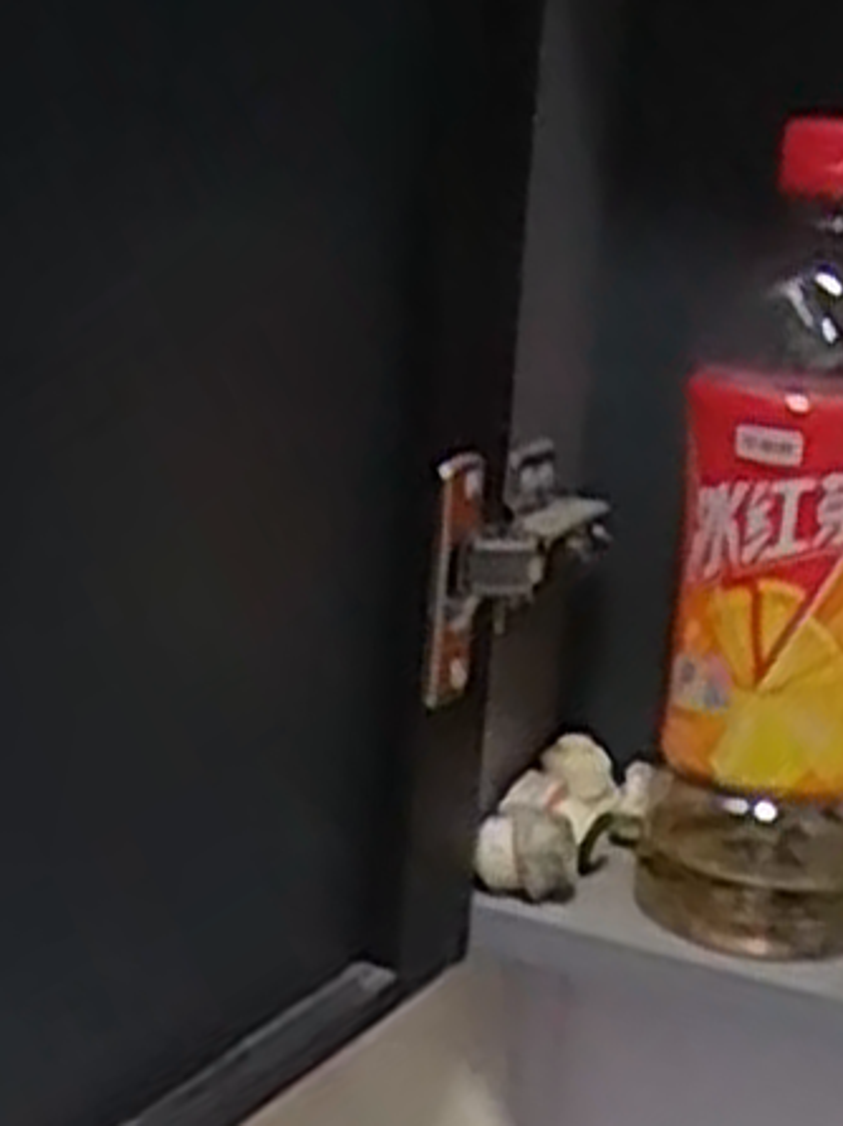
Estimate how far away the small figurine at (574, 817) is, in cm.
56.2
